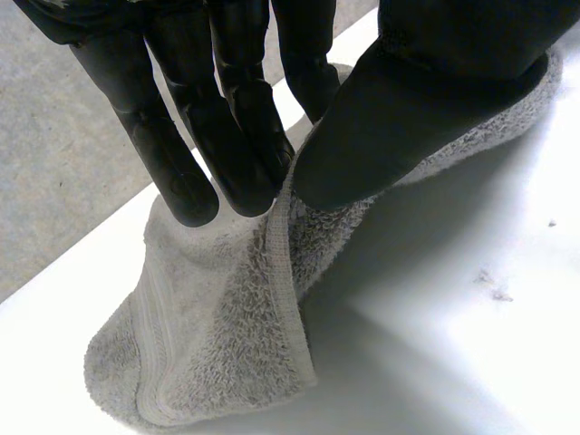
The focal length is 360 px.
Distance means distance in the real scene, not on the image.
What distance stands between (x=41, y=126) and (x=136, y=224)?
0.238 meters

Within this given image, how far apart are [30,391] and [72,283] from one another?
20.9 centimetres

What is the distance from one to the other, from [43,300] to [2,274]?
16.6 cm

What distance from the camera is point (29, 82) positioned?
0.585m

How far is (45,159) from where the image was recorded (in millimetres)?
621

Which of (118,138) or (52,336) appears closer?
(52,336)

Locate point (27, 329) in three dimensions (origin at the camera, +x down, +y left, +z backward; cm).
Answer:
(14.8, 35.7, -47.7)

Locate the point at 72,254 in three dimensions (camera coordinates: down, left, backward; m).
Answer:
(0.061, 0.393, -0.637)

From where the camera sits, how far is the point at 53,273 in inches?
24.23

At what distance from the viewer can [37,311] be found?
51.4 centimetres

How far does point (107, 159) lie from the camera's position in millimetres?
673

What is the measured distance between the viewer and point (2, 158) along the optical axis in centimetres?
58.8

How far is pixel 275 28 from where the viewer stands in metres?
0.793

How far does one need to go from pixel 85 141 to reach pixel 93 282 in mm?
293

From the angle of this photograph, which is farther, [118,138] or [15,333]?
[118,138]

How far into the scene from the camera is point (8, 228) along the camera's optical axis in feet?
2.017

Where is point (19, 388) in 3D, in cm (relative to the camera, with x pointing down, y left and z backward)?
(17.5, 28.3, -36.8)

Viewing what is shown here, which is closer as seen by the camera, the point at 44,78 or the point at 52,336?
the point at 52,336

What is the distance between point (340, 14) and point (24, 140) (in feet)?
2.427

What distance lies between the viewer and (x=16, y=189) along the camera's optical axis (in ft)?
1.997

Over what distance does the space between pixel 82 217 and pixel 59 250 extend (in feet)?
0.241
